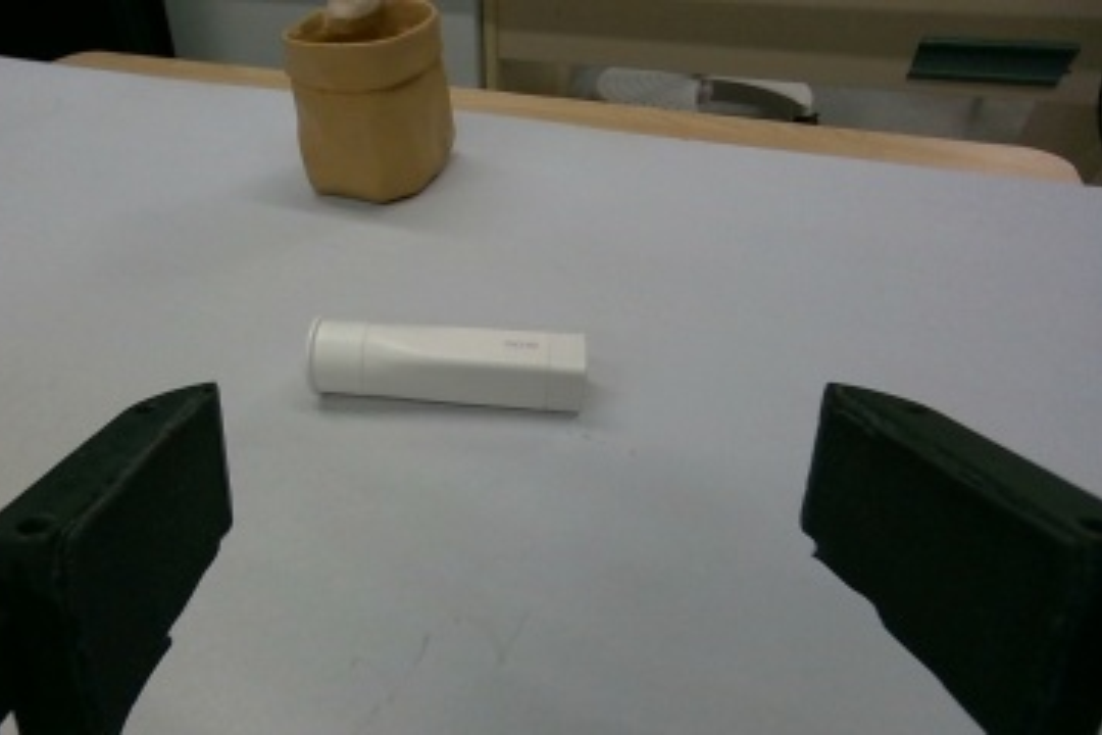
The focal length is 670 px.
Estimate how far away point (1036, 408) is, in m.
0.202
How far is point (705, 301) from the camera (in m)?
0.253
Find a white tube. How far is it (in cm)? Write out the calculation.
Pixel: (448, 365)
Edges: (309, 357), (584, 374)
Size in pixels = sqrt((584 - 309)^2 + (374 - 357)^2) = 276 px
True size: about 8.7 cm
Distance = focal length * true size / size in pixels = 670 * 8.7 / 276 = 21.1 cm
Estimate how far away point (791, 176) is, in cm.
32.9
